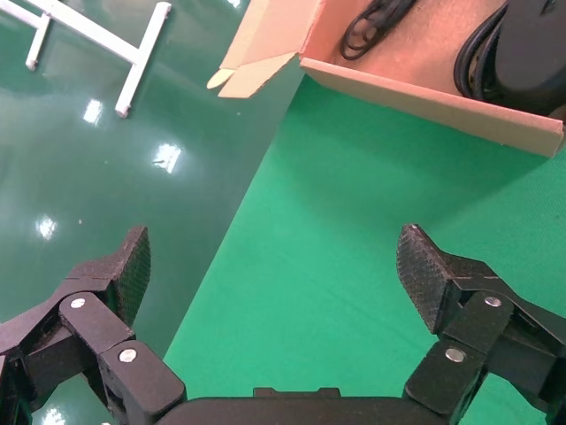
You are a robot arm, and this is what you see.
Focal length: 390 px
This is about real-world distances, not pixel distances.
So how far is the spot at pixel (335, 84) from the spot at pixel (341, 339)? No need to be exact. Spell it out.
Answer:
eight inches
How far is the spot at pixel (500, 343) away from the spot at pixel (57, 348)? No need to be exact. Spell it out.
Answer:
five inches
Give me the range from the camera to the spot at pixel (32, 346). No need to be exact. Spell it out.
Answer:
four inches
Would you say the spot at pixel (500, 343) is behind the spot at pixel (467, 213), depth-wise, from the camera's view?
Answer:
no
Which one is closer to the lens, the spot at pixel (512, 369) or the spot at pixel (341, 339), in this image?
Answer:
the spot at pixel (512, 369)
